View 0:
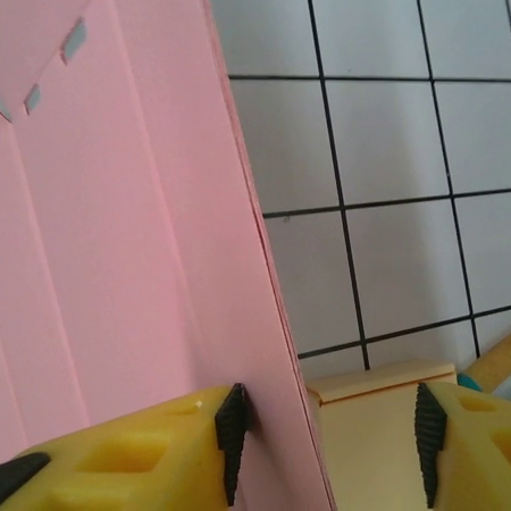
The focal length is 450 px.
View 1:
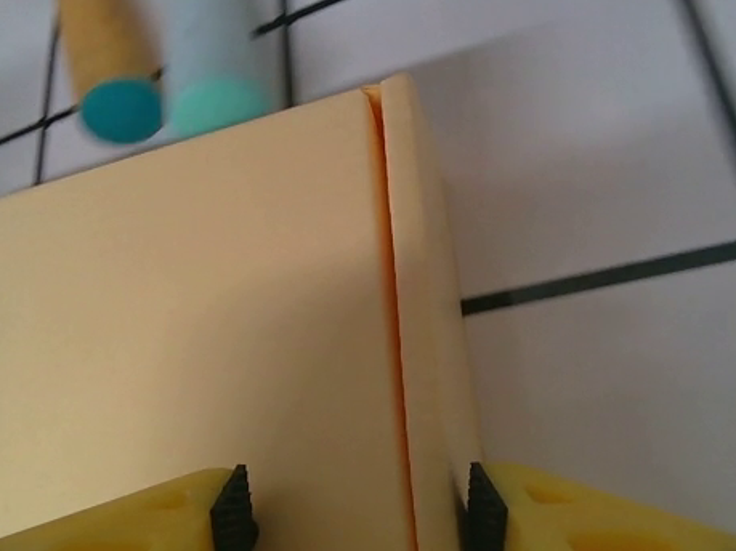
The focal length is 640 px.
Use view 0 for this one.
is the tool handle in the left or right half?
right
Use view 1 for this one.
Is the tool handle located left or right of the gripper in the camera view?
left
